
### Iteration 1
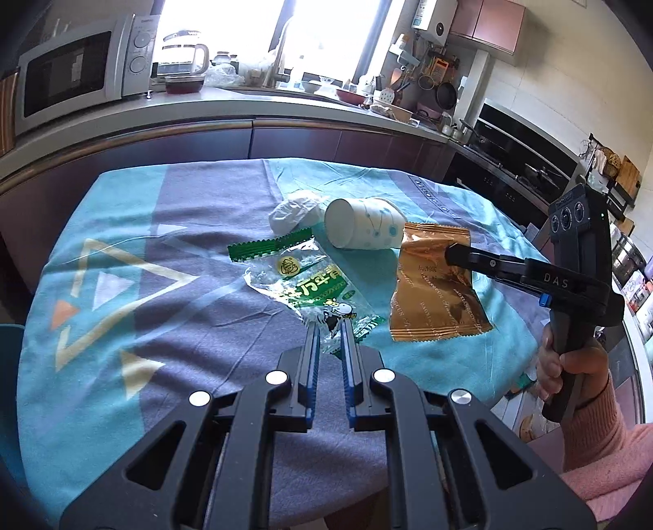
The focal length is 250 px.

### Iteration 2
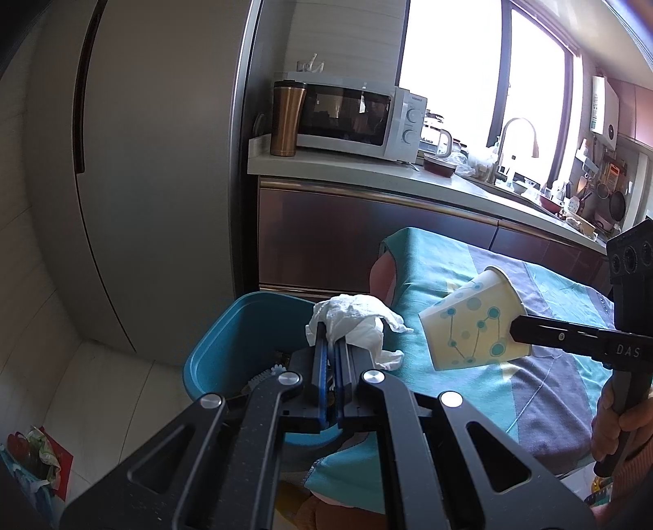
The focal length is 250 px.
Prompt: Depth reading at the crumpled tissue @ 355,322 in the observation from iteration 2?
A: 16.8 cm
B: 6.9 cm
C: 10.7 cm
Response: C

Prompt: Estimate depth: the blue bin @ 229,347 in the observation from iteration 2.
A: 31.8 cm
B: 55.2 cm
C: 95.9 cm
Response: A

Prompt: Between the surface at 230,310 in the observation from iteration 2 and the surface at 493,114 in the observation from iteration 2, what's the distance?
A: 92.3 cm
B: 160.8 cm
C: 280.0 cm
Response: B

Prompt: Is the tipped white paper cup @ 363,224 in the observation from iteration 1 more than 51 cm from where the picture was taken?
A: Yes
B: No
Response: B

